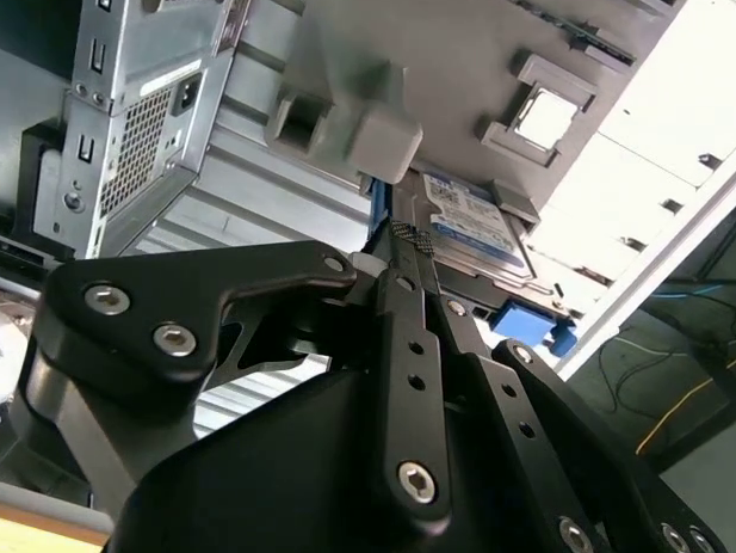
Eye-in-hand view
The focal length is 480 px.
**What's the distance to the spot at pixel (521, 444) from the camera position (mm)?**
Roughly 78 millimeters from the viewpoint.

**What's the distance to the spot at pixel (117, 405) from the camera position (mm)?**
Roughly 69 millimeters from the viewpoint.

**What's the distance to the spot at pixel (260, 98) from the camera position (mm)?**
Roughly 342 millimeters from the viewpoint.

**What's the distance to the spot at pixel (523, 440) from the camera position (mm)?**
Roughly 80 millimeters from the viewpoint.

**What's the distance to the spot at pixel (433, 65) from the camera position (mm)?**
Roughly 319 millimeters from the viewpoint.

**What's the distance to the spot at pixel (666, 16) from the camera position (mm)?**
Roughly 294 millimeters from the viewpoint.

